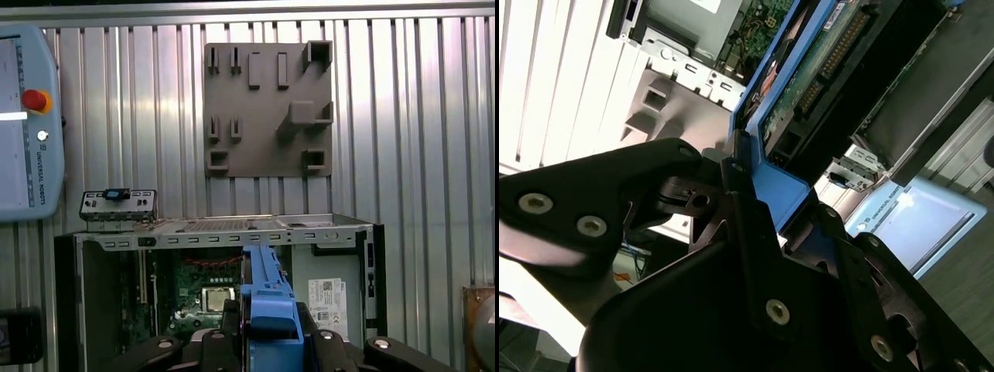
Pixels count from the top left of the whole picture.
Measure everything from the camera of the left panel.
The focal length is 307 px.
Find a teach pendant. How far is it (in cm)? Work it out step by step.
Pixel: (27, 125)
Edge pixels: (32, 26), (32, 218)
Size in the image = 218 - 26 = 192 px
Actual size ≈ 29.0 cm
Distance from the camera = focal length * actual size / size in the image = 307 * 29.0 / 192 = 46.4 cm
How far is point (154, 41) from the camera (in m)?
0.50
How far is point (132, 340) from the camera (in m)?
0.48
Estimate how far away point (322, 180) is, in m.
0.50
